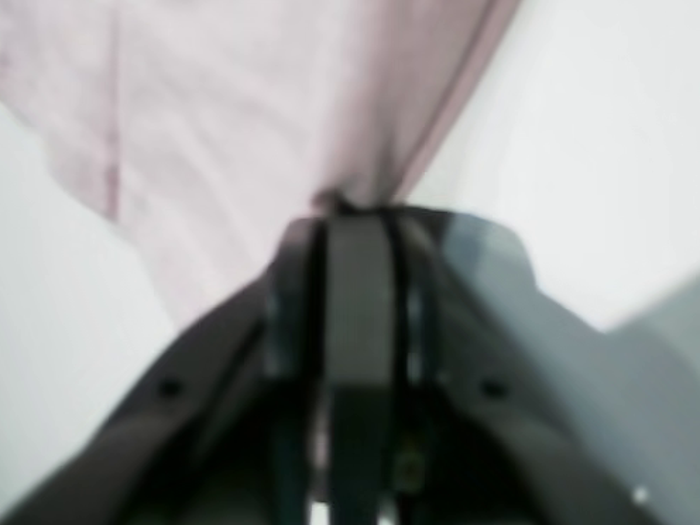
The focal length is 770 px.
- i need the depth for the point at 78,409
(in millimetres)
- Roughly 265 millimetres.
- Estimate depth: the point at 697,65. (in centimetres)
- It's 7.7 centimetres away.
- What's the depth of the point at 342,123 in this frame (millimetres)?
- Maybe 110 millimetres.
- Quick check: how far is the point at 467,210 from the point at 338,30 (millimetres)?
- Roughly 30 millimetres.
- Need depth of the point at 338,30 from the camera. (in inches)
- That's 4.2 inches.
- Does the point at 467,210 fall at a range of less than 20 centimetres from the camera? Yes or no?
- yes
